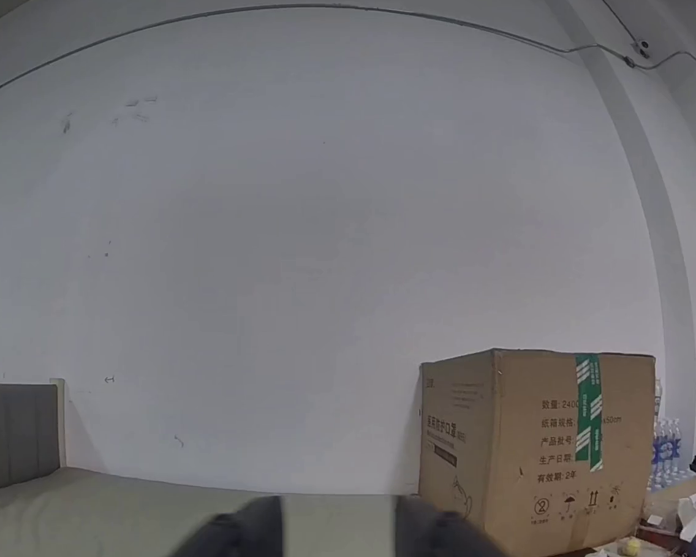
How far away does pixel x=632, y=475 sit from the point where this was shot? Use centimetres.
59.9 centimetres.
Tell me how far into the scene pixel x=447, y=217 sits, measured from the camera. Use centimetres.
144.3 centimetres.
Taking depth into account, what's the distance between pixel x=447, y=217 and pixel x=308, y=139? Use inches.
27.6 inches.
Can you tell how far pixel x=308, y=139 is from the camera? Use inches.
60.0 inches.
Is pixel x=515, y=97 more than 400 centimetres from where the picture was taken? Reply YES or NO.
NO.
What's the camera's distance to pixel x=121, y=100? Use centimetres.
158.9 centimetres.
